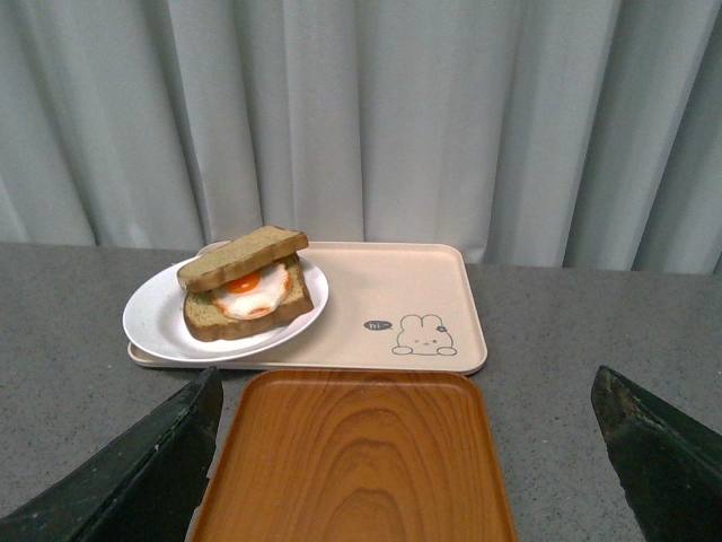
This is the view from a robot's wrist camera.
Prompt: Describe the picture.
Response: An egg sandwich on a white plate rests partly on a pale tray, with a brown tray in front, gray curtains behind, and dark gripper fingers at the edges.

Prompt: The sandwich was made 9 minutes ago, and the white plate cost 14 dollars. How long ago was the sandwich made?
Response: 9 minutes ago

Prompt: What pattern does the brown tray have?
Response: wood grain

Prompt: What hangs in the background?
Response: curtains

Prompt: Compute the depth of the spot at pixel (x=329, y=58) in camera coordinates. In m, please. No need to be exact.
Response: ~0.52 m.

